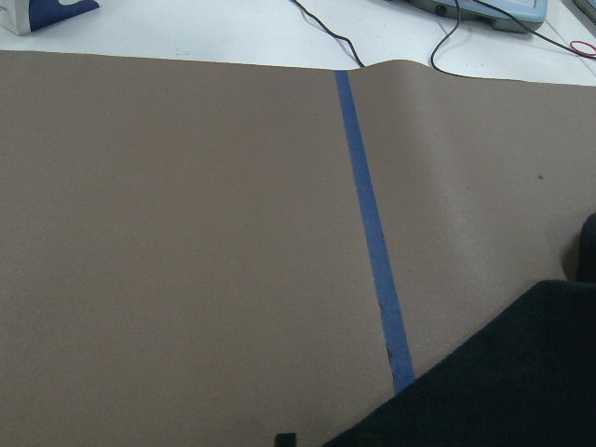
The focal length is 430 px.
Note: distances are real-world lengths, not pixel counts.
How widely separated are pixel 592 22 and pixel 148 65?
2.498ft

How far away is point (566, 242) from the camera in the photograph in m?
0.250

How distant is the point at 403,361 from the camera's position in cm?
19.4

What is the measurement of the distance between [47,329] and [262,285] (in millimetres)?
96

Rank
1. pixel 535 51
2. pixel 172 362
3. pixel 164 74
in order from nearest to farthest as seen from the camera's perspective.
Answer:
pixel 172 362
pixel 164 74
pixel 535 51

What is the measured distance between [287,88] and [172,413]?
237 mm

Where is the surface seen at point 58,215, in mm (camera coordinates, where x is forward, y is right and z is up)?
(230, -128, 6)

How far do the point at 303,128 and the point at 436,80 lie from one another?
129mm

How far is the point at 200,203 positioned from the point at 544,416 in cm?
19.4

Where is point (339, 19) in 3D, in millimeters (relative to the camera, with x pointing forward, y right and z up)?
(643, 61, 307)

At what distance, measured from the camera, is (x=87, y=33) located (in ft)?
1.799

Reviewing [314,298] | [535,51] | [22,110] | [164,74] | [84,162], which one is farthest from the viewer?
[535,51]

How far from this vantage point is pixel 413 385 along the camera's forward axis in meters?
0.186

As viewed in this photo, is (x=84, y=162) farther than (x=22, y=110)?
No

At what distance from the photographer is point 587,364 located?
197 mm

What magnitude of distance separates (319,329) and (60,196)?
0.160 m

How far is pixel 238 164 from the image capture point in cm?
26.7

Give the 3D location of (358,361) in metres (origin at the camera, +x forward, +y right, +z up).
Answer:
(0.192, 0.026, -0.060)

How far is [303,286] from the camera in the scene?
21.5 centimetres

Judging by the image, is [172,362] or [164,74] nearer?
[172,362]

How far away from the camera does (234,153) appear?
27.3 centimetres

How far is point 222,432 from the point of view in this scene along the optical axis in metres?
0.169

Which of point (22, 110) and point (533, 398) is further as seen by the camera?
point (22, 110)
